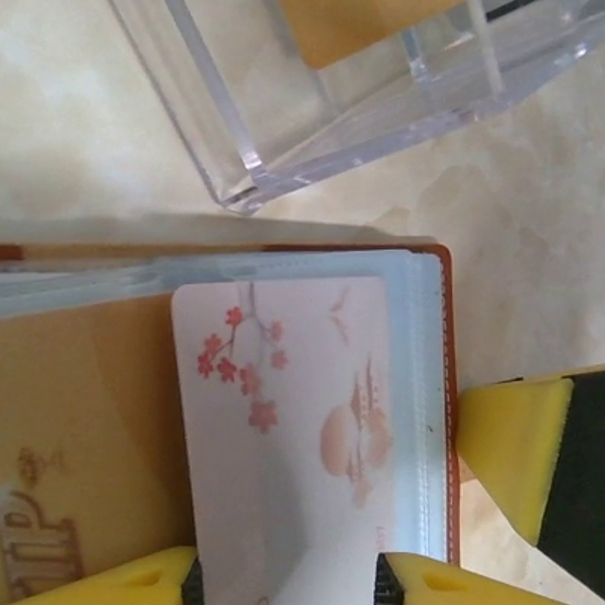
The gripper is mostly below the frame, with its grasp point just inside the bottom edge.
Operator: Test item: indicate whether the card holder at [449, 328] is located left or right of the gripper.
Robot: Right, as far as I can tell.
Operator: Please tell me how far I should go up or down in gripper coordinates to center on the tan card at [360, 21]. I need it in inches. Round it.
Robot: The gripper should go 3 inches up.
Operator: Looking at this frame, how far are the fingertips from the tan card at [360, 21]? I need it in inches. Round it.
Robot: Roughly 4 inches.
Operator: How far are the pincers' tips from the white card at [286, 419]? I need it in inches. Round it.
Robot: That's about 1 inch.
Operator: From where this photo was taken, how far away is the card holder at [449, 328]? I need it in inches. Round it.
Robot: That's 6 inches.
